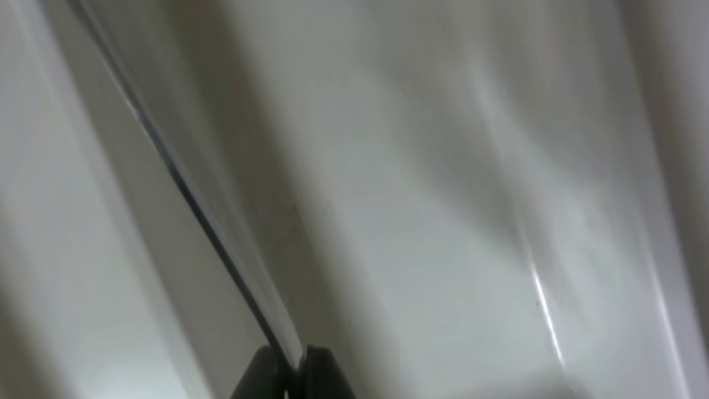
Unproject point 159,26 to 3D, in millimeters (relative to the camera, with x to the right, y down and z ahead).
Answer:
(-56, -50, 145)

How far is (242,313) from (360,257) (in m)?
0.041

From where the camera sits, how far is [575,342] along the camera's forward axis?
16.9 centimetres

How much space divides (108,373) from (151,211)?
0.060 metres

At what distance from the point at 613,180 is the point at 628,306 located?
3.8 centimetres

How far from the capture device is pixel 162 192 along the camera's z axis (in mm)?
155

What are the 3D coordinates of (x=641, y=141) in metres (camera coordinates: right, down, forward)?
(0.079, -0.016, 0.156)

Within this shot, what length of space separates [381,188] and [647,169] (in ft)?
0.243

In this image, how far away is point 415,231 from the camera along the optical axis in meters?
0.162

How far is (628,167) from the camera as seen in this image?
15.7cm

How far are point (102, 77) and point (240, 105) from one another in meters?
0.042

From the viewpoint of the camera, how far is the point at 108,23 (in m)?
0.144

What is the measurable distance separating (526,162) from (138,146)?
113 mm

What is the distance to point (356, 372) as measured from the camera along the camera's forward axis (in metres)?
0.171

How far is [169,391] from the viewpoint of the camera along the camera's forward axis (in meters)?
0.172

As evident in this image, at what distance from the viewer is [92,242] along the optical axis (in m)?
0.160

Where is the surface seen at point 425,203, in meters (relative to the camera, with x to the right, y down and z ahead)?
(0.020, 0.001, 0.161)

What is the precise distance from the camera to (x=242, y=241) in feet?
0.522
